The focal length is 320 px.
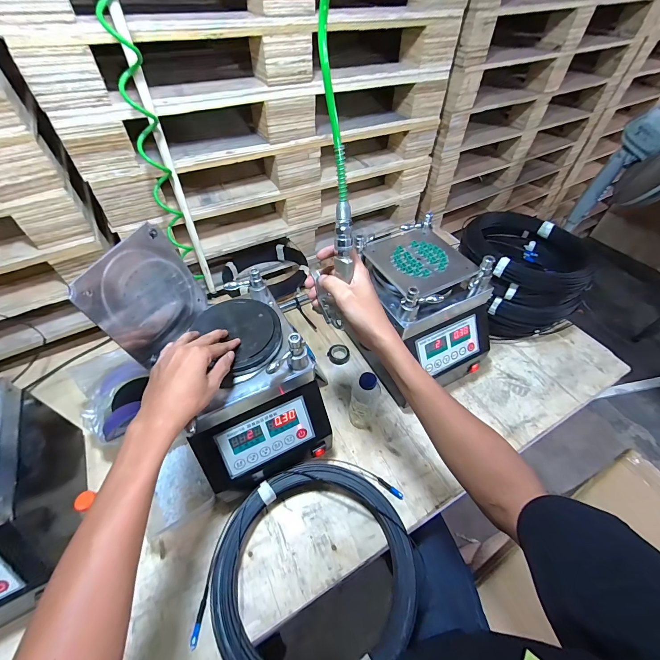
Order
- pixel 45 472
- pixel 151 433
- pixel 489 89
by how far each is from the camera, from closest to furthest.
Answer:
pixel 151 433 → pixel 45 472 → pixel 489 89

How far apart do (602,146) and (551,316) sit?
1.58 metres

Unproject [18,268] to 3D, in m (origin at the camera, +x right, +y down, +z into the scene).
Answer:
(-0.761, -0.150, 0.774)

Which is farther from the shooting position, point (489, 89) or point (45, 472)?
point (489, 89)

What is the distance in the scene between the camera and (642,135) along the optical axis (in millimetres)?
1144

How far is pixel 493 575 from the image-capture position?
649 mm

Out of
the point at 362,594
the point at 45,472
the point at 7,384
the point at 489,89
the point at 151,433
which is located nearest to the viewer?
the point at 151,433

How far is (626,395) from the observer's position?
1643 mm

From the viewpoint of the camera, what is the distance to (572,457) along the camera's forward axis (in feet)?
4.58

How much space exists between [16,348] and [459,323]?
1097 mm

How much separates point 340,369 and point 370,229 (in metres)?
0.69

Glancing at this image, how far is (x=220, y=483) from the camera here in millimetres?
519

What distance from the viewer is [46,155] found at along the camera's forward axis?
65.0 centimetres

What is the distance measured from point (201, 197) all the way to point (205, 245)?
15.1 centimetres

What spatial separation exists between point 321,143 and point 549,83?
3.025 ft

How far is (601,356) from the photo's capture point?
2.662 feet

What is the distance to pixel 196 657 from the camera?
472 mm

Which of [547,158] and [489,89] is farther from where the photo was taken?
[547,158]

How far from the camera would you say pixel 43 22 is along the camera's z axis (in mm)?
531

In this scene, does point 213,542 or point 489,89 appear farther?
point 489,89

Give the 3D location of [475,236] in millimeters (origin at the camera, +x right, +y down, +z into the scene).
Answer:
(355, -228, 775)

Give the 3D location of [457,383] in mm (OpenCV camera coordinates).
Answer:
(315, 132, 783)

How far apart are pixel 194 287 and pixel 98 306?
164 millimetres
